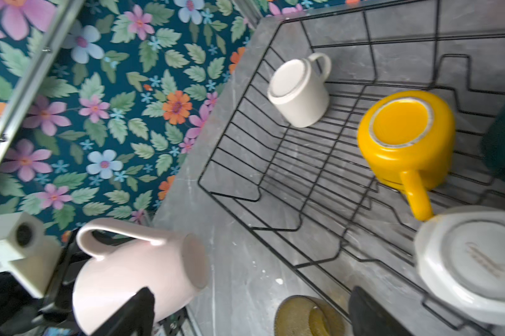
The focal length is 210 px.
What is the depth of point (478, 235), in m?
0.140
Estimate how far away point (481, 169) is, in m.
0.245
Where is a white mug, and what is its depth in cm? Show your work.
Location: (298, 95)
Edges: (268, 88), (327, 90)
Apparent size = √((327 − 268)² + (90 − 88)²) = 59 px
Actual size ≈ 10.0 cm
Depth = focal length × actual size ÷ apparent size = 210 × 10.0 ÷ 59 = 35.6 cm
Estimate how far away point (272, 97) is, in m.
0.363
